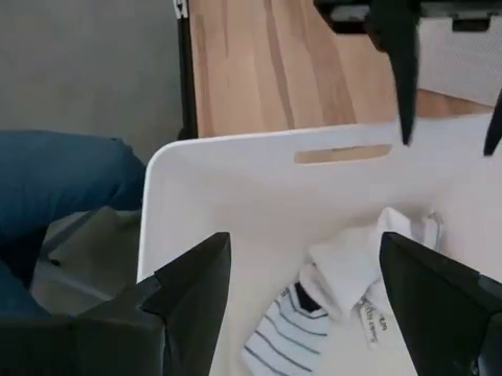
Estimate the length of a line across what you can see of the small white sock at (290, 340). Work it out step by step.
Real span ≈ 7.8 cm
Endpoints: (261, 321), (318, 358)
Span in the image = √((318 − 261)² + (358 − 321)²) = 68 px
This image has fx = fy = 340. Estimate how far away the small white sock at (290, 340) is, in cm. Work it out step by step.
Depth = focal length × real span ÷ span in the image = 340 × 7.8 ÷ 68 = 39.0 cm
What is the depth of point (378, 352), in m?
0.387
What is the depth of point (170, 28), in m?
1.654
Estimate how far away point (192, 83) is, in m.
0.536
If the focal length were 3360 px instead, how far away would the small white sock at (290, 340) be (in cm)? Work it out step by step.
Depth = focal length × real span ÷ span in the image = 3360 × 7.8 ÷ 68 = 385.4 cm
